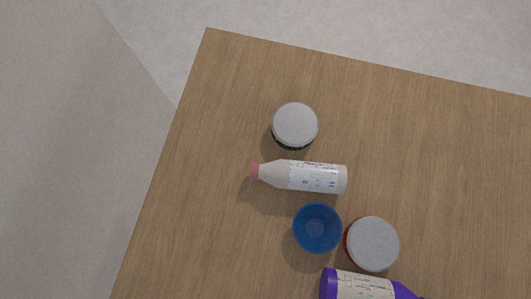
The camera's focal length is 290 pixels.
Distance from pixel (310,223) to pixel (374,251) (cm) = 10.7
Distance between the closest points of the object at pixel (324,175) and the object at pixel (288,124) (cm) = 2.3
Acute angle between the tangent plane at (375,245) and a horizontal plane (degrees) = 0
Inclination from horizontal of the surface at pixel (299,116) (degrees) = 0
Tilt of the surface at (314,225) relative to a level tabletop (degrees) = 0
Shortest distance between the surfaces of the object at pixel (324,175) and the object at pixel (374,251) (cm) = 4.6
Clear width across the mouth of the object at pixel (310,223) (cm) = 7.4
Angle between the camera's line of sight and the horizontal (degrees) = 75
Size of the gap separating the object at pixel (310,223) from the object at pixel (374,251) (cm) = 0.7
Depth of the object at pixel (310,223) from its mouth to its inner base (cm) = 2.2
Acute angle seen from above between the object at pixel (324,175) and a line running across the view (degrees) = 6
